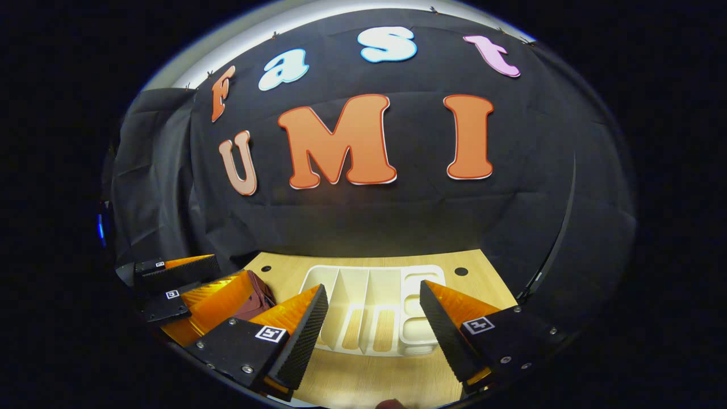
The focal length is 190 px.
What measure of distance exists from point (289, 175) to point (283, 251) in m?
0.455

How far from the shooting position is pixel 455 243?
0.630 m

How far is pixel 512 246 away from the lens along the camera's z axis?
0.575 metres

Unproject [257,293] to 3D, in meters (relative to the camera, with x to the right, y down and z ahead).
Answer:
(-0.362, 0.323, 0.476)

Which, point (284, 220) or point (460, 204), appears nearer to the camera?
point (460, 204)

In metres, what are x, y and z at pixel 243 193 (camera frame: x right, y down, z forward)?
(-0.526, -0.078, 0.662)

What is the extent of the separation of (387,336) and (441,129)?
0.646m

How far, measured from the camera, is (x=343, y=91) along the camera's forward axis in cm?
42.5

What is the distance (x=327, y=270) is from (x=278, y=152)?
45.7 centimetres

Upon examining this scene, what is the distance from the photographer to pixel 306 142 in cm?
50.7

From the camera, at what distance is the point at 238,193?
2.191 feet

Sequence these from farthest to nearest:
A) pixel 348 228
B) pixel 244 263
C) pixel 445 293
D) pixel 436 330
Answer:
pixel 244 263, pixel 348 228, pixel 445 293, pixel 436 330

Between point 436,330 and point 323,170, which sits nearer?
point 436,330

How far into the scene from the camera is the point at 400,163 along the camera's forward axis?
493mm

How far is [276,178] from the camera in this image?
593 millimetres

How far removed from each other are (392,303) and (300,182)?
52.4 cm

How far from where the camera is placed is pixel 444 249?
2.154ft
